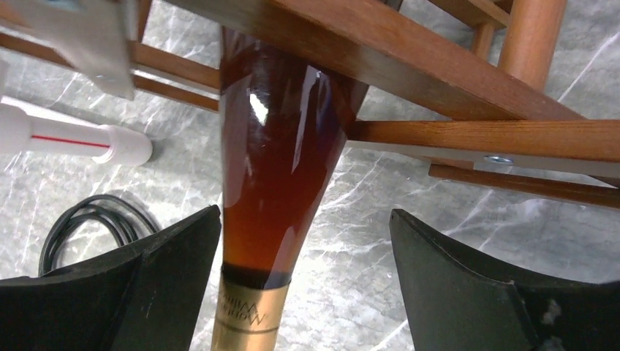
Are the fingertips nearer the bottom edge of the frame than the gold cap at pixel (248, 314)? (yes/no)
no
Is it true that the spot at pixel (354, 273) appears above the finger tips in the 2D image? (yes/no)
no
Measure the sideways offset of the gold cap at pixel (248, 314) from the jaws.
2.1 centimeters to the left
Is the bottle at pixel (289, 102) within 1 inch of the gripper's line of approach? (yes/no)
no
